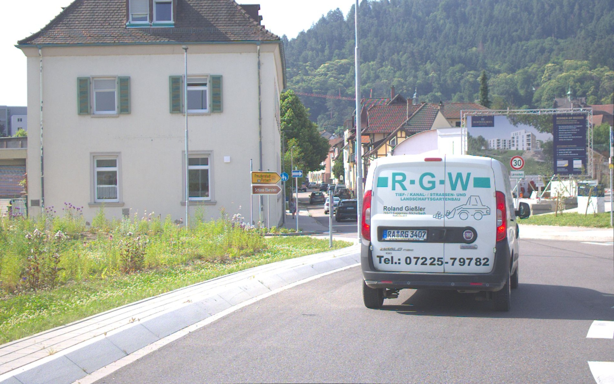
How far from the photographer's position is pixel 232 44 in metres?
50.0

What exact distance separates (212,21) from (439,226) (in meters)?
39.9

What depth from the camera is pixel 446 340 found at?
10707 millimetres

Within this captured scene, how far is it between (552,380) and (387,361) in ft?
4.89

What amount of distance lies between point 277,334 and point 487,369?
8.82 ft

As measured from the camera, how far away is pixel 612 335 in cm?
1103

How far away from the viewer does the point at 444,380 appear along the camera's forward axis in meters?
8.46

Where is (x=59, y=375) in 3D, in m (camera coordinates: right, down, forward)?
(-1.81, 1.37, 8.07)

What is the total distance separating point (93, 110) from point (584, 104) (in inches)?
955

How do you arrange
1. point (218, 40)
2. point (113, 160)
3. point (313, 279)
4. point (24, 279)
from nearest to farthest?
point (24, 279), point (313, 279), point (218, 40), point (113, 160)

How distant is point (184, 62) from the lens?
50245 mm

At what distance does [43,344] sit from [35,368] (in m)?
1.14

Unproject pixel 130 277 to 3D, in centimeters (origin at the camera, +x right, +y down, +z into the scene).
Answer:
(-271, 138, 1707)

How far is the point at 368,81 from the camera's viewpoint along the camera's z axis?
2539 cm

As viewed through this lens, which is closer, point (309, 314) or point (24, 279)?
point (309, 314)

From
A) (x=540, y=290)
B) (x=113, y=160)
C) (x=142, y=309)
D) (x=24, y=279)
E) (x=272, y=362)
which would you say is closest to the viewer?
(x=272, y=362)

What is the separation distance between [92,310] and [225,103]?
3878cm

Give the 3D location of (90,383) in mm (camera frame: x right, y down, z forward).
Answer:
(-1622, 1469, 8302)

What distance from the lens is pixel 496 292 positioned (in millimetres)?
12099

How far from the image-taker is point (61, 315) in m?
11.4

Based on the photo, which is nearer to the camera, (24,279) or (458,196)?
(458,196)

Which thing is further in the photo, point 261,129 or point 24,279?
point 261,129

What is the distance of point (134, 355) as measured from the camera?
31.2 ft
